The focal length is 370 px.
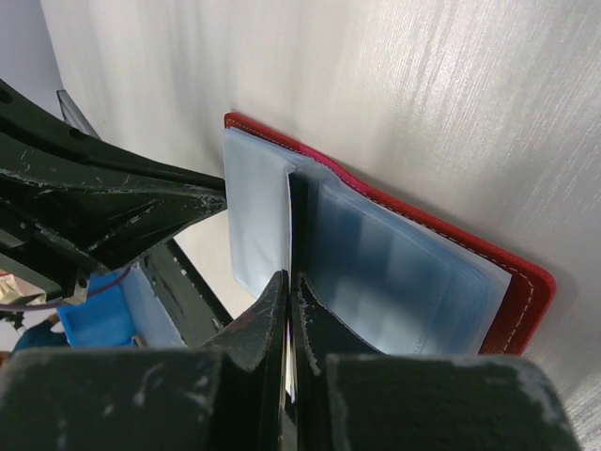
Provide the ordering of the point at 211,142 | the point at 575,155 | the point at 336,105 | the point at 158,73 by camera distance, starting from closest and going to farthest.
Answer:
the point at 575,155, the point at 336,105, the point at 211,142, the point at 158,73

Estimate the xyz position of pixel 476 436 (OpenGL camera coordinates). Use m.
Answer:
(0.014, -0.017, -0.029)

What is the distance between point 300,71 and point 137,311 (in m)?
0.613

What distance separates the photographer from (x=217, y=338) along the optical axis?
0.082 meters

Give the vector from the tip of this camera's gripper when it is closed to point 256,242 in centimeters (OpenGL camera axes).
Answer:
(-1.8, 1.3, -3.4)

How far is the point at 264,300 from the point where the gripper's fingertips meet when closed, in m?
0.042

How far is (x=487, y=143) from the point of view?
92mm

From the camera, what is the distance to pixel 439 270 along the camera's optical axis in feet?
0.345

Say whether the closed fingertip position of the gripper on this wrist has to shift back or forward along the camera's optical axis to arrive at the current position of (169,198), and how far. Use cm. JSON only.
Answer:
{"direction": "forward", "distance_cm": 4.7}

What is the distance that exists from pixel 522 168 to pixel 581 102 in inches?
0.70

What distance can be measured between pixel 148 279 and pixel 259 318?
0.422 meters

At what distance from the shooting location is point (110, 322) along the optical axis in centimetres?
70.6

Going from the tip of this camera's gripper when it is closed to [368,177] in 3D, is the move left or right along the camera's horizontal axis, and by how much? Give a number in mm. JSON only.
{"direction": "right", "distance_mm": 27}

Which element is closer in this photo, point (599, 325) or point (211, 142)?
point (599, 325)

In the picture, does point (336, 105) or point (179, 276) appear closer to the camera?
point (336, 105)

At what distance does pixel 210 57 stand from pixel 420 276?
0.152 metres

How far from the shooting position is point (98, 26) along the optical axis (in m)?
0.330

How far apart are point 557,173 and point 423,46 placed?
0.046 metres

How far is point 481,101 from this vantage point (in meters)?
0.090

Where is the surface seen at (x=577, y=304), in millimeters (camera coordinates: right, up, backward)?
(66, -18, -87)

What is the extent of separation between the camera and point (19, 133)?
6.37 inches

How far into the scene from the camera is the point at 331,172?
0.139m

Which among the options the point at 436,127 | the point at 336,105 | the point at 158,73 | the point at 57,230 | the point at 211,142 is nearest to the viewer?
the point at 436,127

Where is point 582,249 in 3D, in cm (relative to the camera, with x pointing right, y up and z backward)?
(6.4, -0.5, -8.2)

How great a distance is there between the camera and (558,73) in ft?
0.250

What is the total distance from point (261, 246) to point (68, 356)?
0.147m
